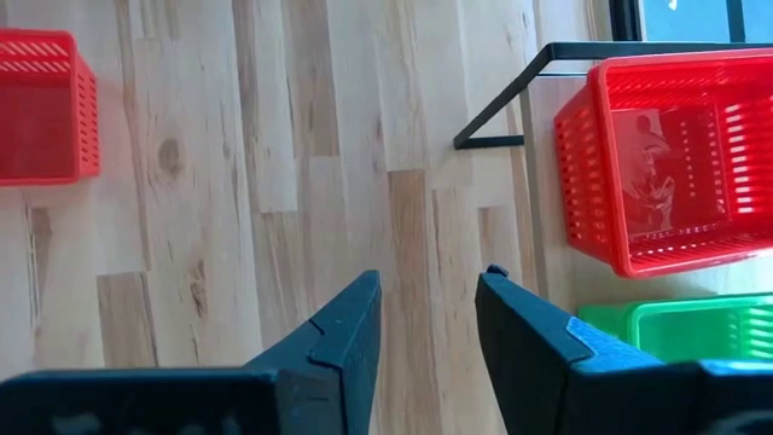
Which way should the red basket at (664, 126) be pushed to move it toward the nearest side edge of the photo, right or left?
right
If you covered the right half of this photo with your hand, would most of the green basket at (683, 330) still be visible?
no
